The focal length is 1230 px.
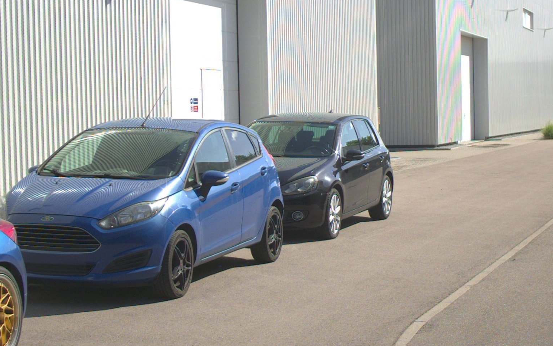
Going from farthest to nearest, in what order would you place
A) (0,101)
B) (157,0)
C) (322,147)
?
(157,0) → (322,147) → (0,101)

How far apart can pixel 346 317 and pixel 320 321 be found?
12.9 inches

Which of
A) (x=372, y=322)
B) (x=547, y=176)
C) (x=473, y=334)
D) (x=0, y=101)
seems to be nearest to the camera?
(x=473, y=334)

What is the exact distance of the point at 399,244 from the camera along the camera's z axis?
14.5 m

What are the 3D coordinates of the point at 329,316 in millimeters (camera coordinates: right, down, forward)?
(409, 1100, 9513)

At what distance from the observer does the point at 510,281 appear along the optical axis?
11.3 metres

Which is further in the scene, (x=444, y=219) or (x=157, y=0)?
(x=157, y=0)

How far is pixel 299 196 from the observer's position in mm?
14303

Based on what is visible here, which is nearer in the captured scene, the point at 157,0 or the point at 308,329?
the point at 308,329

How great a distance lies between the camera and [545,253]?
13531 mm

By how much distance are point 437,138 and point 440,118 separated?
2.25 ft

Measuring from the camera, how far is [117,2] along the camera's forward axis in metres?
19.2

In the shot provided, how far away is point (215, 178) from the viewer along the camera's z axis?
10.7m

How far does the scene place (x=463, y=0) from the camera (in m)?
46.1

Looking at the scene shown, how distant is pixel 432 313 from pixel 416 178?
54.0 ft

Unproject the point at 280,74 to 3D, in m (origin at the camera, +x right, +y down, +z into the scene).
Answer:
(0.08, -2.10, 26.45)

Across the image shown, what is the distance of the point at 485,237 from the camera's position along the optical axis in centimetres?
1518

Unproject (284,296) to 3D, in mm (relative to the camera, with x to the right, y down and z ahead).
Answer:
(71, 1032, 10422)

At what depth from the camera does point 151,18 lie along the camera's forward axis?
20.4 meters

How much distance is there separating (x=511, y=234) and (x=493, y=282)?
4.35 m

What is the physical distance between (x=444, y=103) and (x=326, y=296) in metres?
33.3

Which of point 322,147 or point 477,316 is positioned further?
point 322,147

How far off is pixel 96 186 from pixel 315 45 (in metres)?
19.0
